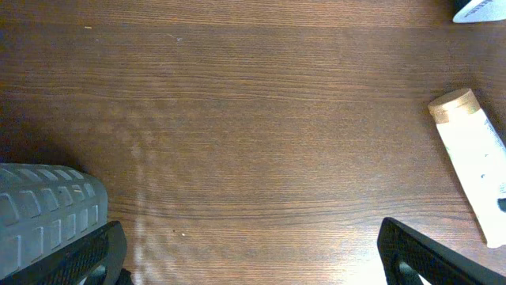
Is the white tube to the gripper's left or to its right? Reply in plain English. right
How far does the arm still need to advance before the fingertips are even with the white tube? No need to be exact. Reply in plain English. 23 cm.
